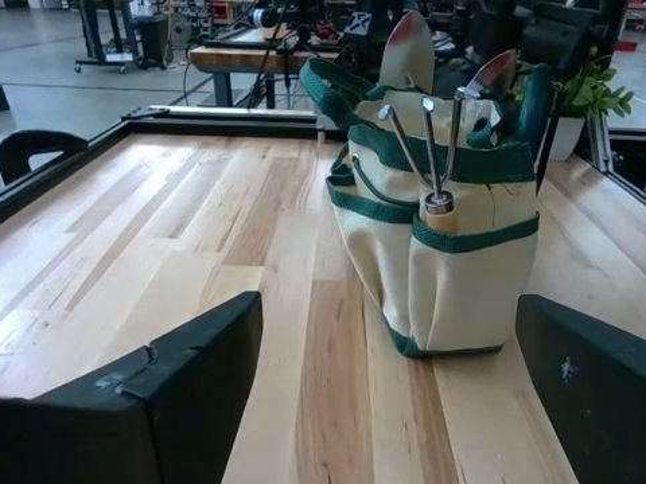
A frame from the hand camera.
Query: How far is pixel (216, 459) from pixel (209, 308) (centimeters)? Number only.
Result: 29.8
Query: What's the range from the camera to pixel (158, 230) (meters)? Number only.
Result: 0.483
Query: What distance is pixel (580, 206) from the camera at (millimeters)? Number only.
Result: 544
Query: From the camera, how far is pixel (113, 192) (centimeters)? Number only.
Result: 56.6
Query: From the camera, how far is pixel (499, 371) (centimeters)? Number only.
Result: 30.2
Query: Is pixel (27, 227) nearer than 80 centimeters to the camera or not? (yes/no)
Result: yes
